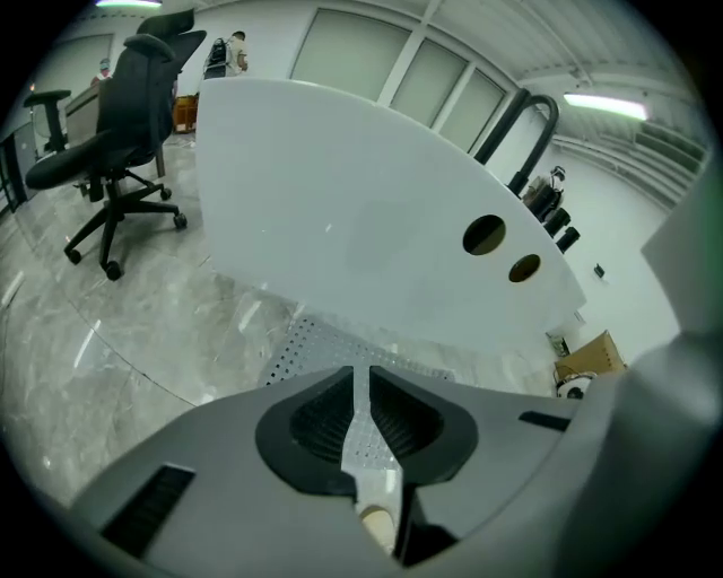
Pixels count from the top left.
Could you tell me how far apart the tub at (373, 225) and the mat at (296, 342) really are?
39.2 centimeters
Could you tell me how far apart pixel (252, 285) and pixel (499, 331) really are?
97.8 centimeters
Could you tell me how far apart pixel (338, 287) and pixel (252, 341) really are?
29.6 centimeters
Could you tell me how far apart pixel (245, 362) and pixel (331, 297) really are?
31.0 centimeters
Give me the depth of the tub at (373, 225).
34.0 centimeters
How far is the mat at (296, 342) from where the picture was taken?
47.9 centimeters
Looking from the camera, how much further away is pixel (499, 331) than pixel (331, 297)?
7.9 centimeters
